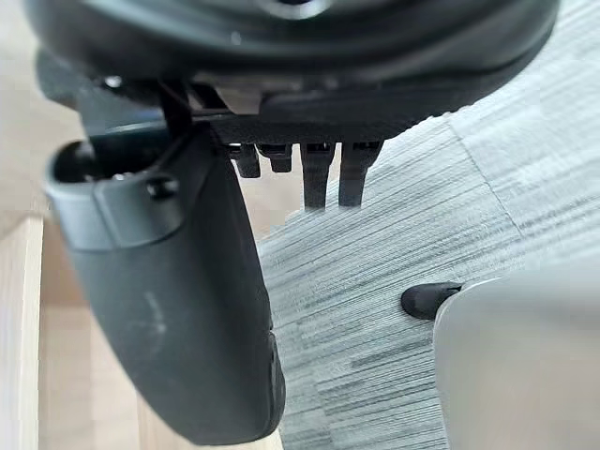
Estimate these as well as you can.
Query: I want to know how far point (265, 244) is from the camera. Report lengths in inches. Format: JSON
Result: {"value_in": 29.0}
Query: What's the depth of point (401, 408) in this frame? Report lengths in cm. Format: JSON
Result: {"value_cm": 52.4}
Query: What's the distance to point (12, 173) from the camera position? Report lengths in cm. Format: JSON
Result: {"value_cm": 31.2}
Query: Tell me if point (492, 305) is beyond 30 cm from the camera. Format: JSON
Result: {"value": false}
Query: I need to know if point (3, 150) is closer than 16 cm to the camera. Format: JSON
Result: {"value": false}
